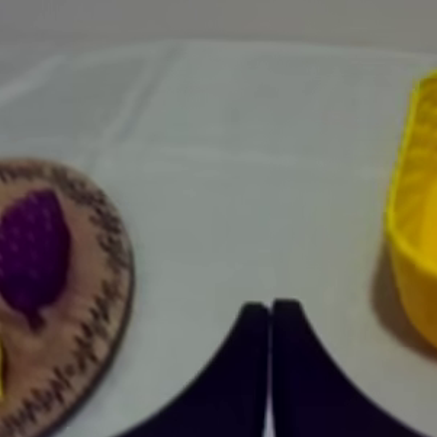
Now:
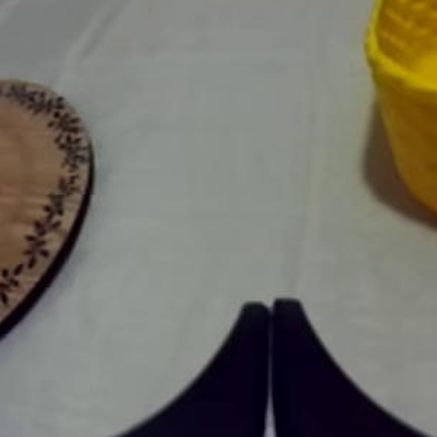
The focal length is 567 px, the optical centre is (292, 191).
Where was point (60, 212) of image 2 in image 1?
[105, 317]
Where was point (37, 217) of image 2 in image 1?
[83, 318]
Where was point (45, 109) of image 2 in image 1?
[86, 201]
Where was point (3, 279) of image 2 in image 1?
[56, 377]
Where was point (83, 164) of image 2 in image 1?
[124, 270]
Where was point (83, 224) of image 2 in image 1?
[126, 331]
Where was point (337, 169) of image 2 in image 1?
[350, 293]
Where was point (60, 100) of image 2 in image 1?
[100, 194]
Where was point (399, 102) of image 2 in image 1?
[409, 273]
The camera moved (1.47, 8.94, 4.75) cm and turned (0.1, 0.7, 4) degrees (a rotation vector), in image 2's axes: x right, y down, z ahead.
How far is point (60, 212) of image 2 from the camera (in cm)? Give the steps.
Match in image 1: (105, 317)
Lens distortion: too large to triangulate
Estimated depth ≈ 34.2 cm
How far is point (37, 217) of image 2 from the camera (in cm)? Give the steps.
Match in image 1: (83, 318)
Lens distortion: too large to triangulate
Estimated depth ≈ 34.2 cm
